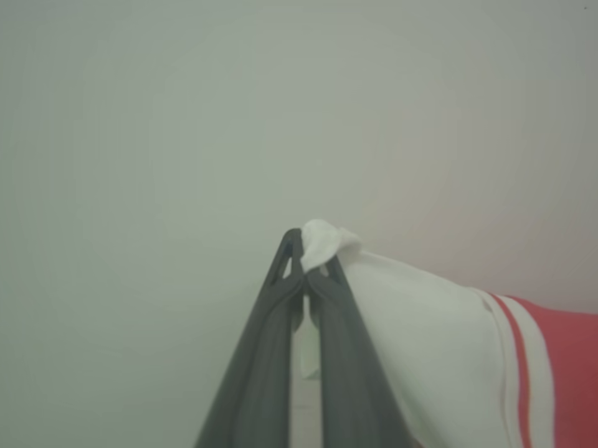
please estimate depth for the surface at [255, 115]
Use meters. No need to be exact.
0.22
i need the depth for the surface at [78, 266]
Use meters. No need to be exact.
0.25
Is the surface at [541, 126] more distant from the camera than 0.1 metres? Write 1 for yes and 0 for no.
1
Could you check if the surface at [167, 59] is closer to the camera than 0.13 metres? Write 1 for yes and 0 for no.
0
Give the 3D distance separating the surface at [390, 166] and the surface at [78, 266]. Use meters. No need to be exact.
0.26
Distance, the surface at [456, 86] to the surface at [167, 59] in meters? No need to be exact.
0.22
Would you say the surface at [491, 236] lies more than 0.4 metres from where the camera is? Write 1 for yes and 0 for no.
0
